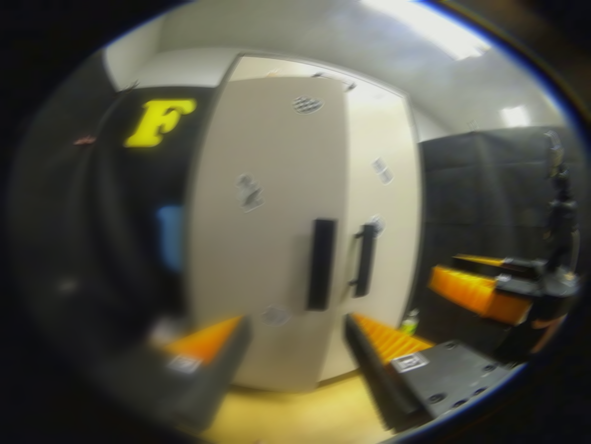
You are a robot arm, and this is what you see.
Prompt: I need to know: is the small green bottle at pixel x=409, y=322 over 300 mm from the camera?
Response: yes

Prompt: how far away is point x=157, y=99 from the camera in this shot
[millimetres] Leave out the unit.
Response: 645

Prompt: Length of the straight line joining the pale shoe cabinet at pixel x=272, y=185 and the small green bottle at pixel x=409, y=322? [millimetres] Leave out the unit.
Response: 877

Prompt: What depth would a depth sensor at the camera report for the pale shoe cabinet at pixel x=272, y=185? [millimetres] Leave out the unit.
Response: 321

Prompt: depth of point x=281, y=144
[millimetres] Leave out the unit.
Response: 320

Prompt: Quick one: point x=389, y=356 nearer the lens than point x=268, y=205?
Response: yes

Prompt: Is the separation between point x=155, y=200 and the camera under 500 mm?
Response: no

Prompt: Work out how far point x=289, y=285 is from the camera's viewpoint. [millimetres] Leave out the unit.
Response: 318

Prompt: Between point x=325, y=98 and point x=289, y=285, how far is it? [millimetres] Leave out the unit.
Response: 400

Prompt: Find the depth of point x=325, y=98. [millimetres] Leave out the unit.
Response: 310

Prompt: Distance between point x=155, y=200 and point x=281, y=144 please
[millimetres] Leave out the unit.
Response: 732

